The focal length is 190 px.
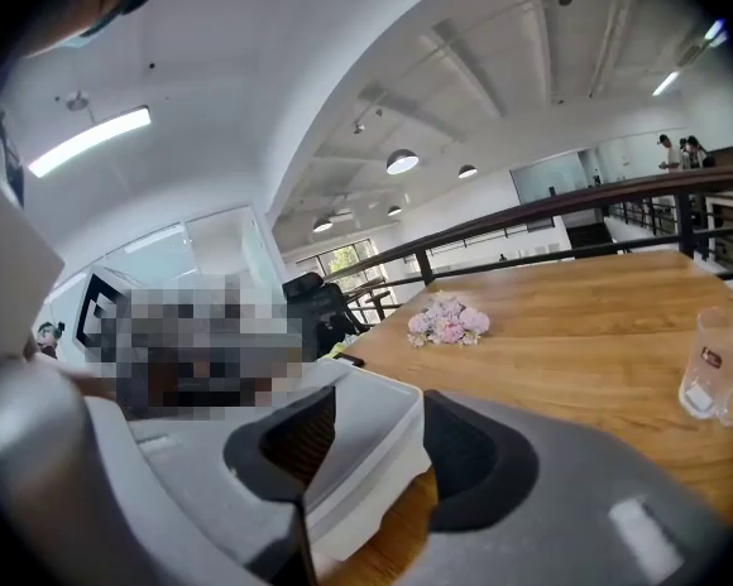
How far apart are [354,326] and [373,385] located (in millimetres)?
1287

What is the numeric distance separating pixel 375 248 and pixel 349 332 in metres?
5.88

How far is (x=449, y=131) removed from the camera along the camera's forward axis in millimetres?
3726

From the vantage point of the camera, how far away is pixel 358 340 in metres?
0.61

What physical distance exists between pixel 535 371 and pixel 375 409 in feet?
0.80

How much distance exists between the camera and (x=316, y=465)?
71 millimetres

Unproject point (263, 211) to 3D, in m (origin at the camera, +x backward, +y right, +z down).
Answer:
(-2.520, -1.515, -1.189)

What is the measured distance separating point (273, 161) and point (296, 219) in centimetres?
335.8

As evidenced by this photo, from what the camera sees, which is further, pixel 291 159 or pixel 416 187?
pixel 416 187

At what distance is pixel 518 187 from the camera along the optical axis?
4.11 meters

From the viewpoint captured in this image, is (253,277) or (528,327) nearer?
(528,327)

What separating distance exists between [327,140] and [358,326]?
3.54 meters

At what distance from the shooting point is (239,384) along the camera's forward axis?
0.402 ft

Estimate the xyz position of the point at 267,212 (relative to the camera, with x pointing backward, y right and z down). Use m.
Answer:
(-2.490, -1.432, -1.149)

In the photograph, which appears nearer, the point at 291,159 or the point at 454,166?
the point at 291,159

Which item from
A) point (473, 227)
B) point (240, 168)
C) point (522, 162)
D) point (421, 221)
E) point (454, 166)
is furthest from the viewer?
point (421, 221)

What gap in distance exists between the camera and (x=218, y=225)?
2334mm

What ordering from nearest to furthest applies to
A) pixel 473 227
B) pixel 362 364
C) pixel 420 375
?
pixel 420 375 → pixel 362 364 → pixel 473 227

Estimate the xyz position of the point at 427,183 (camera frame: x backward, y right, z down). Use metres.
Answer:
(-5.549, 1.954, -3.564)

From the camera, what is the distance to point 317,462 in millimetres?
72

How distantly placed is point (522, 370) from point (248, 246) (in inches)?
130.57

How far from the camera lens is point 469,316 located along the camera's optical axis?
1.150ft

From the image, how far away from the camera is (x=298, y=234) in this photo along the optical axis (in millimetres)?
5185
